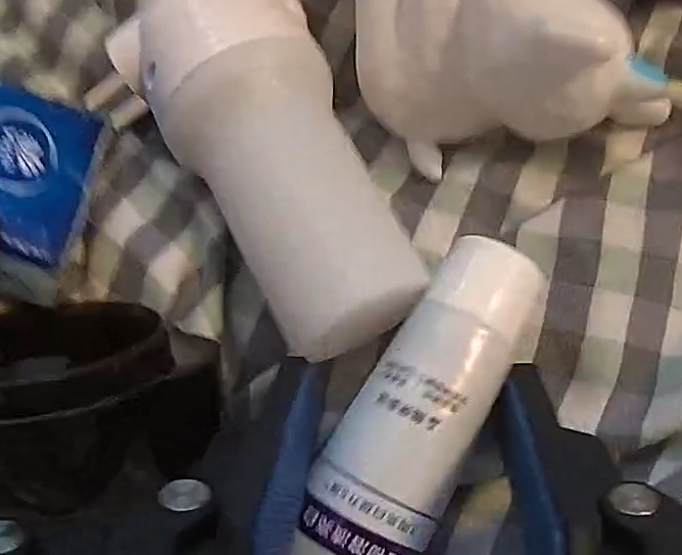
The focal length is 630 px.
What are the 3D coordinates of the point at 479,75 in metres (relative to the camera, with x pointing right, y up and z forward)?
(0.029, 0.043, 0.127)

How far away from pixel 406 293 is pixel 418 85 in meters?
0.051

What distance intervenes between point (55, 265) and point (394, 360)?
7.4cm

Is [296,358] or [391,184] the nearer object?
[296,358]

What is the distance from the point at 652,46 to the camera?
0.488ft

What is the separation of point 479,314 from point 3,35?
0.506 ft

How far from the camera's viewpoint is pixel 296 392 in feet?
0.361

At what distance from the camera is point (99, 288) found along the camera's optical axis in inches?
5.69

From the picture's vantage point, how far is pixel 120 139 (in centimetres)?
15.8

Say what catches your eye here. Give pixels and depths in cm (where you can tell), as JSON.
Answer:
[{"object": "purple band", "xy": [360, 546]}, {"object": "white spray bottle", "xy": [268, 164], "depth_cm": 12.5}, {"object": "black jar", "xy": [43, 399], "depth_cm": 9.6}, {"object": "white figurine", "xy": [502, 41], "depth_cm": 11.9}]

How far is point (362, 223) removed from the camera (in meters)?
0.118

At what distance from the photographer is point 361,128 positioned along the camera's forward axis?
0.156 metres

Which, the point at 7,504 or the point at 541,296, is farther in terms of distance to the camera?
the point at 541,296

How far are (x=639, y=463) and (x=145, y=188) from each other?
129 mm

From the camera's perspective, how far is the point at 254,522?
82 mm

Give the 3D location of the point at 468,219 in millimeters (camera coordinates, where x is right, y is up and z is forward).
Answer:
(29, 13, 141)

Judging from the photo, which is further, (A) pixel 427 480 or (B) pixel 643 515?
(A) pixel 427 480

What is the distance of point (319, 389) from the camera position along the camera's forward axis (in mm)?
117
